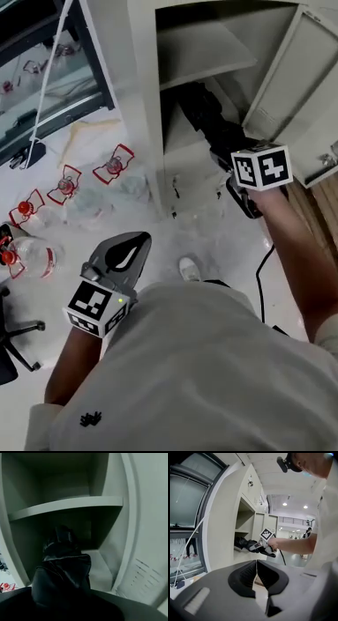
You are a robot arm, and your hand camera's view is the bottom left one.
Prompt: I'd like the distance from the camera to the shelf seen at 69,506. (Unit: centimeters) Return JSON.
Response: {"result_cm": 15.7}

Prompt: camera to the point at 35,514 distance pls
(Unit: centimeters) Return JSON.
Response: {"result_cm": 14.5}

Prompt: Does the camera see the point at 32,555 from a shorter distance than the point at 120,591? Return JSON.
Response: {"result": false}

